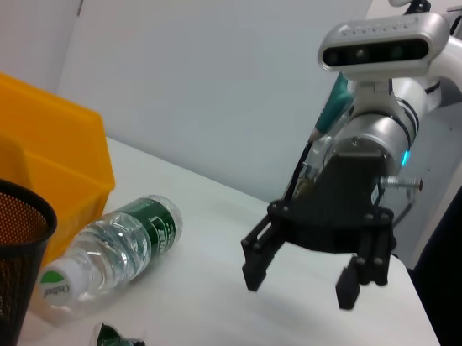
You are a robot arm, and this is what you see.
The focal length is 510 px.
The cap at x=63, y=280 remains still. In the picture, must the yellow bin at x=15, y=152 travel down or up to get to it?
down
Is the cap at x=63, y=280 narrow enough to fit between fingers that open to 2.1 cm?
no
camera fixed. does the yellow bin at x=15, y=152 move left or right to get centred horizontally?
right
